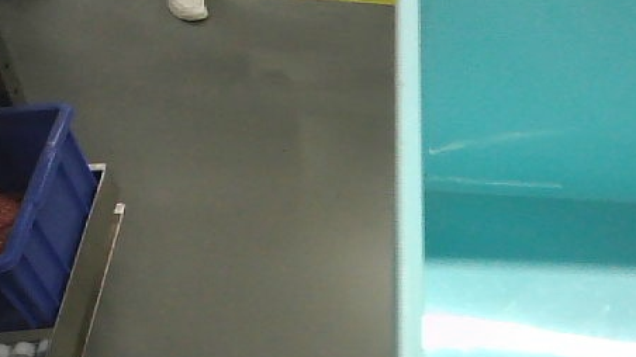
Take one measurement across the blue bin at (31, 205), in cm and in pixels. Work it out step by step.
Real size ~ 39.7 cm
Opposite edges: (31, 107), (31, 326)
Size in pixels = 326 - 107 = 219 px
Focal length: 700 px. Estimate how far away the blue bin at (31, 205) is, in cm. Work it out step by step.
Distance = focal length * real size / size in pixels = 700 * 39.7 / 219 = 126.9 cm
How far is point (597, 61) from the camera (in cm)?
21.8
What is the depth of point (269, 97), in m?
2.038
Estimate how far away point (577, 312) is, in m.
0.219
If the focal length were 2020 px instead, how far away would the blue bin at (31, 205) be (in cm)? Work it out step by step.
Distance = focal length * real size / size in pixels = 2020 * 39.7 / 219 = 366.2 cm
